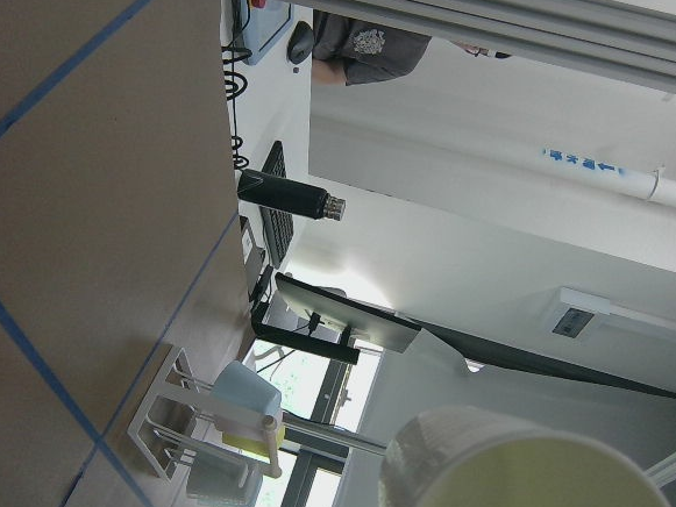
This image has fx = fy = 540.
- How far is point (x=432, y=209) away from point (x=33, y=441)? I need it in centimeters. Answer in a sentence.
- The 3D distance between point (x=432, y=209) and point (x=33, y=441) comes to 211 centimetres.
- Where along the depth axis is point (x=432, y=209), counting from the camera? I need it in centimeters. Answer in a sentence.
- Point (x=432, y=209) sits 246 centimetres from the camera.
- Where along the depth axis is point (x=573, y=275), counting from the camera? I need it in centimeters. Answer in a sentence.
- Point (x=573, y=275) lies at roughly 250 centimetres from the camera.
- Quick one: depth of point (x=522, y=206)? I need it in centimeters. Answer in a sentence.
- Measured from the camera, point (x=522, y=206) is 248 centimetres away.
